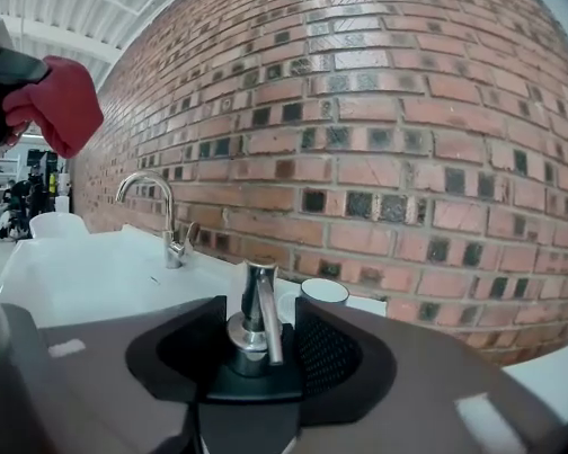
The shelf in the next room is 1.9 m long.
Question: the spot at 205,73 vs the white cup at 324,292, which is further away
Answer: spot at 205,73

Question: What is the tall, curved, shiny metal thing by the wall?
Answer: A faucet

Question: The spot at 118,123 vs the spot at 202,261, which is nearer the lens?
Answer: spot at 202,261

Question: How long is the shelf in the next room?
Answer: 1.9 m

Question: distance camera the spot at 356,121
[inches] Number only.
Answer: 11.2

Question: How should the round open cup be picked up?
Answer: Grip its rim gently, keeping it upright

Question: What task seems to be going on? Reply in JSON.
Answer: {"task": "holding a metal pump-like object in the gripper near a sink"}

